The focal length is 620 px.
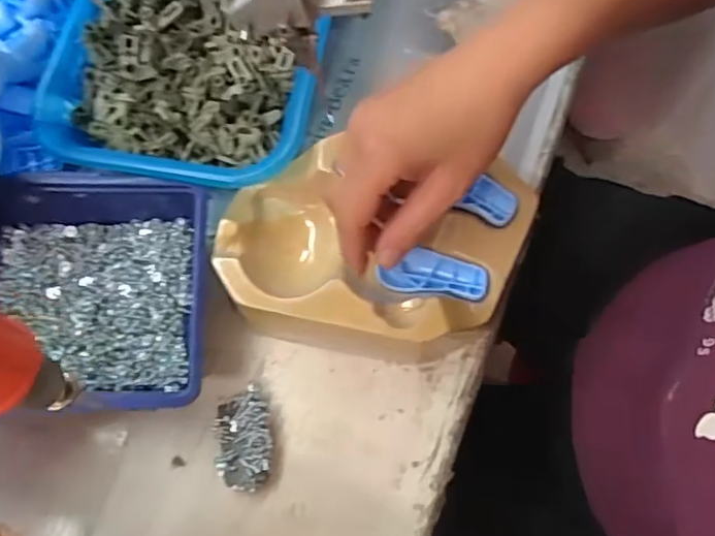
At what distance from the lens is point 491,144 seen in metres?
0.32

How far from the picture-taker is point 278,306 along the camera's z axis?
14.36 inches

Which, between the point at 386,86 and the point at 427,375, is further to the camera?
the point at 386,86

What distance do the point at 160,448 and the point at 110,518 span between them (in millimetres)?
50

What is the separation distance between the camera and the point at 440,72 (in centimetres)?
31.7

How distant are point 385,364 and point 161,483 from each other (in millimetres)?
160

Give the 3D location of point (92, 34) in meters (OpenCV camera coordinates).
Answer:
(-0.182, -0.160, 0.416)

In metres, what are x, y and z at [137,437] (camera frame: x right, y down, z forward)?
(-0.141, 0.109, 0.389)

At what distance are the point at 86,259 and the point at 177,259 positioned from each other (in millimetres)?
62

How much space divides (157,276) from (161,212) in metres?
0.05

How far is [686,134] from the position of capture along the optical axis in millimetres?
1172

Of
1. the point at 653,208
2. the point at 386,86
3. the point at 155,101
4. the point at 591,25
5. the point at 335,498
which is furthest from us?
the point at 653,208

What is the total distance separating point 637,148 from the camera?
47.33 inches

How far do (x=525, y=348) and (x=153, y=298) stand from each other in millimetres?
360

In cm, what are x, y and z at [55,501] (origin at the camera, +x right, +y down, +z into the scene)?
(-18.7, 14.4, 37.1)

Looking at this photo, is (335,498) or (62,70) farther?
(62,70)

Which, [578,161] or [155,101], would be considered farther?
[578,161]

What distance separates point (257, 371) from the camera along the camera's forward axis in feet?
1.32

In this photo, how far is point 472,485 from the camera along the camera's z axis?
735 mm

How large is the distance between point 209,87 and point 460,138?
197 mm

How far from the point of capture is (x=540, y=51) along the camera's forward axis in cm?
31.0

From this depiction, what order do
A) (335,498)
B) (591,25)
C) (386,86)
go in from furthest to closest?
1. (386,86)
2. (335,498)
3. (591,25)

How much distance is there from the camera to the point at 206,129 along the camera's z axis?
41.6 cm
